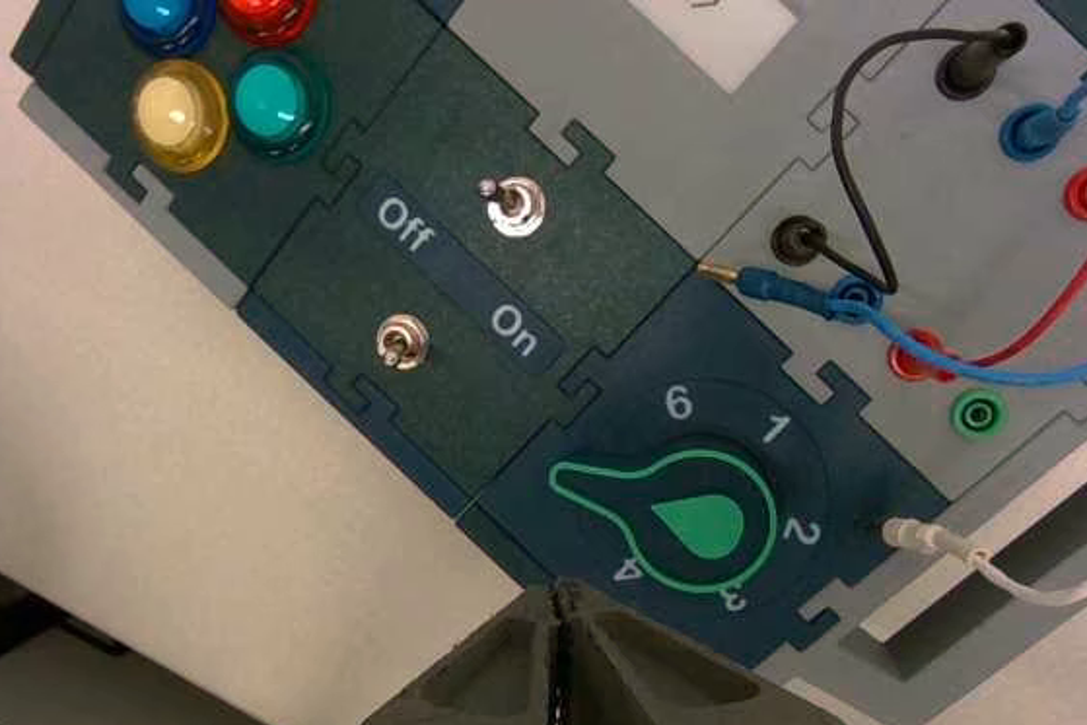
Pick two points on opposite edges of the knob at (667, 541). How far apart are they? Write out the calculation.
Actual size ≈ 3.9 cm
Edges: (660, 458), (672, 587)
Apparent size = √((672 - 660)² + (587 - 458)²) = 130 px
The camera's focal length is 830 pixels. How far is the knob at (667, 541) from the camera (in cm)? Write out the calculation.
Distance from the camera = focal length · actual size / apparent size = 830 · 3.9 / 130 = 24.9 cm
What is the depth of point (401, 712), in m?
0.087
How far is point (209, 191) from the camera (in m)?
0.268
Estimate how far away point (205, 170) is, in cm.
26.6
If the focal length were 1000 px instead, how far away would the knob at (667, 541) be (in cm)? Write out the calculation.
Distance from the camera = focal length · actual size / apparent size = 1000 · 3.9 / 130 = 30.0 cm
